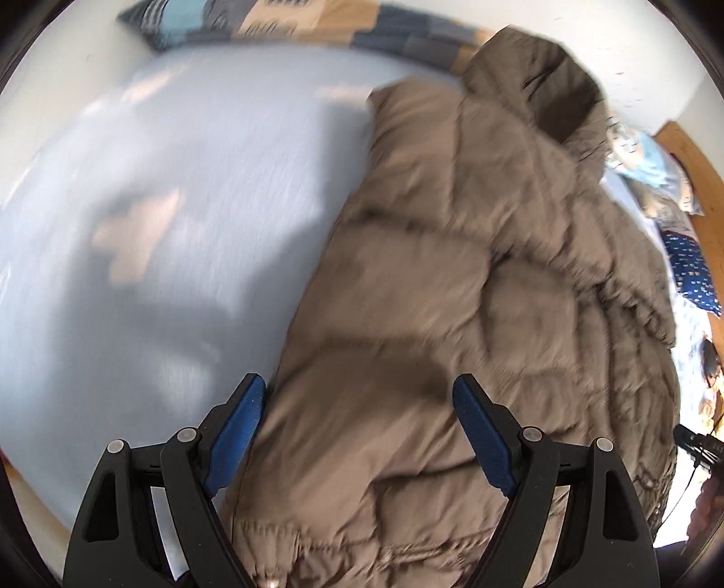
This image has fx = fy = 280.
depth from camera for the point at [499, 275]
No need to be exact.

Approximately 0.16 m.

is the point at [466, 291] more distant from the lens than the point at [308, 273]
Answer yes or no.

No.

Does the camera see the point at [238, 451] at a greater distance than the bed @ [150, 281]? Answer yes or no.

No.

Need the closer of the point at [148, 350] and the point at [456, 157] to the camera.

The point at [148, 350].

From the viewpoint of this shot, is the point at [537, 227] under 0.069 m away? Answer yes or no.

No.

